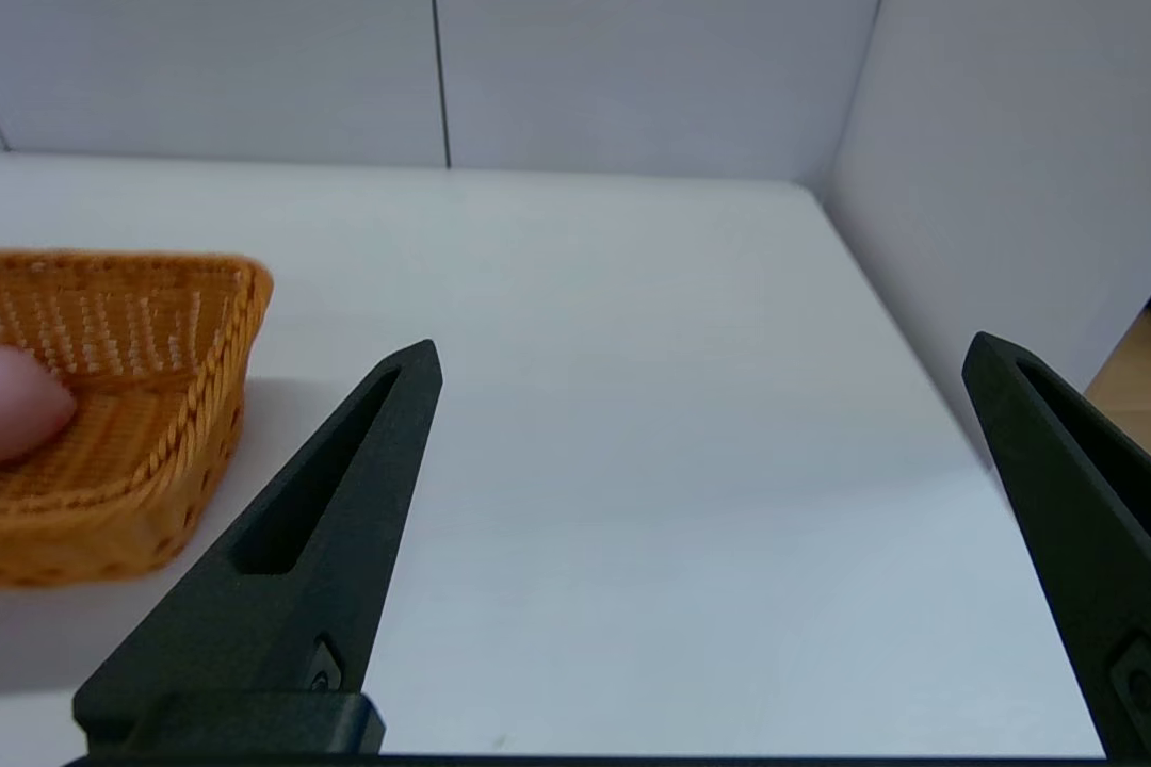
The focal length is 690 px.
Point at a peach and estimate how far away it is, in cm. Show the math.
Location: (2, 404)
Edge pixels: (14, 348), (14, 459)
Apparent size = 459 - 348 = 111 px
Actual size ≈ 5.9 cm
Distance = focal length × actual size / apparent size = 690 × 5.9 / 111 = 36.7 cm
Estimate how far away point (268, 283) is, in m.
0.390
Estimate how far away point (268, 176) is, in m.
0.672
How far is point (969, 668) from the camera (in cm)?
33.7
